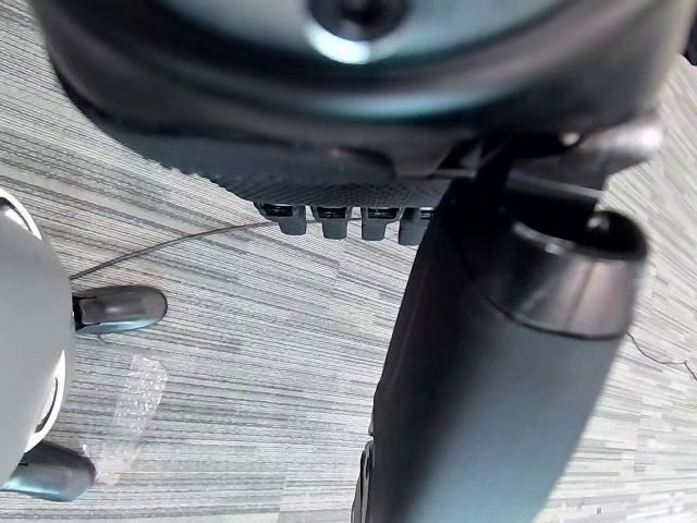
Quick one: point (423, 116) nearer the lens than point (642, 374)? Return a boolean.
true
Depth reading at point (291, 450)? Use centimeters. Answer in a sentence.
From the look of it, point (291, 450) is 63.6 cm from the camera.
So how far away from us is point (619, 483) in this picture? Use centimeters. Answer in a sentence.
From the viewpoint of this photo, point (619, 483) is 123.3 cm away.
